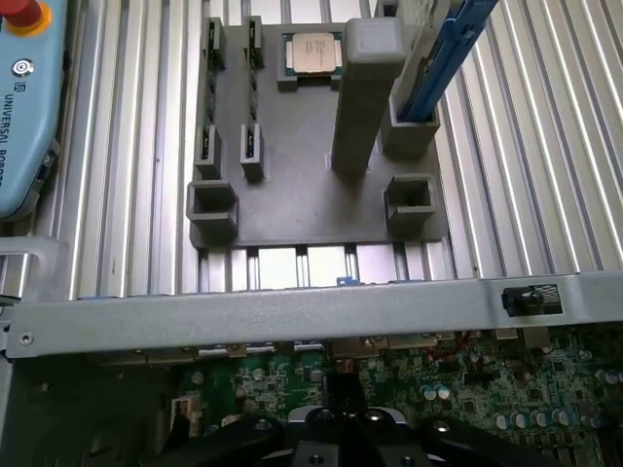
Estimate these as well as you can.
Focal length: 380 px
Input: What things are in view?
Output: In view are a teach pendant, a grey fixture holding a computer chip and other parts, a ribbed metal surface, a metal bar, a green circuit board and part of a black gripper.
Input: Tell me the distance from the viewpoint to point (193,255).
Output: about 308 millimetres
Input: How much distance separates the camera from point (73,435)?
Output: about 154 millimetres
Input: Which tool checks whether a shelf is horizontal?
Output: A spirit level
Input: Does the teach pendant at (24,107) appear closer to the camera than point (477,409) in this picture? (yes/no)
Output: no
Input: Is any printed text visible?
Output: Yes, there is printed text on the device at the top left.
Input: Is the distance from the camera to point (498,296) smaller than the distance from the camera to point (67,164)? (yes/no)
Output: yes
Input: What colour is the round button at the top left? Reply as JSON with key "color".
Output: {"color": "red"}
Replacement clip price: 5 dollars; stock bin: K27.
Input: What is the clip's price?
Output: 5 dollars
